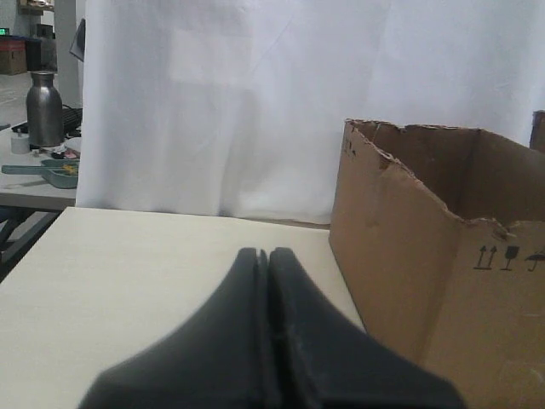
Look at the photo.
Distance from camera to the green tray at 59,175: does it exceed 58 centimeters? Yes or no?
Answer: yes
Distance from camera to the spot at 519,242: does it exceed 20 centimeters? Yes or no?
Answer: yes
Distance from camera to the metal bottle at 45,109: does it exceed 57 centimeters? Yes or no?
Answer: yes
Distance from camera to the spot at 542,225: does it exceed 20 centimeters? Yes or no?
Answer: yes
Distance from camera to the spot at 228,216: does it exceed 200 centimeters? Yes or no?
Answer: no
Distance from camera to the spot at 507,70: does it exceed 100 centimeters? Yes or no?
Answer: no
